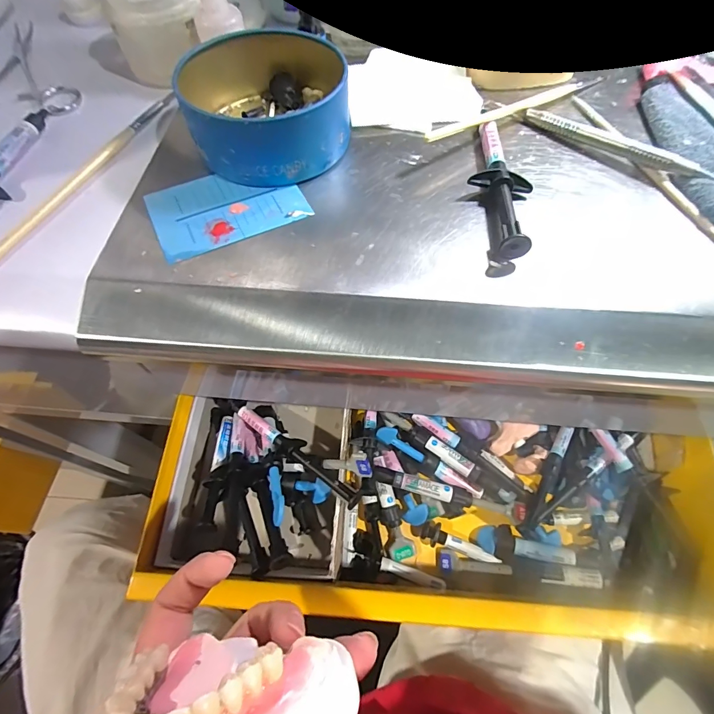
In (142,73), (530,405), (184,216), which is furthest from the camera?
(530,405)

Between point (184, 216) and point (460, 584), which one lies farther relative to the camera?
point (460, 584)

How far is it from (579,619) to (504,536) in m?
0.069

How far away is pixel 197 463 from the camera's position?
0.320 m

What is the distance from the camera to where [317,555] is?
0.986 ft

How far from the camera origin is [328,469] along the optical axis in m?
0.287

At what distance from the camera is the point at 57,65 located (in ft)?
0.933

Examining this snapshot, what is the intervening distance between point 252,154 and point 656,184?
0.762ft

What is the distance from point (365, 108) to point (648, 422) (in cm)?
32.0

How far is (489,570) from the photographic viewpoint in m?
0.288

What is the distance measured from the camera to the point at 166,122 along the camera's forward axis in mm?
255

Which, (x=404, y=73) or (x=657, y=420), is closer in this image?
(x=404, y=73)

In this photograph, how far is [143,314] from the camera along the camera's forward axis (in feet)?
0.614

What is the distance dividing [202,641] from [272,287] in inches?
6.08

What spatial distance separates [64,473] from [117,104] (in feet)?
2.034

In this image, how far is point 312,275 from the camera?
193 mm

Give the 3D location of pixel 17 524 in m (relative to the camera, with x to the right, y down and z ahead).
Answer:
(-0.519, 0.256, 0.583)

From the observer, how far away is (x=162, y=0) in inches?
9.45

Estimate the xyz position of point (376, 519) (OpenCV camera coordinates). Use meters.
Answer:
(0.015, 0.130, 0.305)

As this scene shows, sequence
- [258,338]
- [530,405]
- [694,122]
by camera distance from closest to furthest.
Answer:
[258,338], [694,122], [530,405]

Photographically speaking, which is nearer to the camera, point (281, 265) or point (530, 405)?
point (281, 265)

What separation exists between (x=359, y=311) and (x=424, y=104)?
171mm

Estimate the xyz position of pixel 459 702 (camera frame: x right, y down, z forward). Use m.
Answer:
(0.073, 0.247, 0.273)
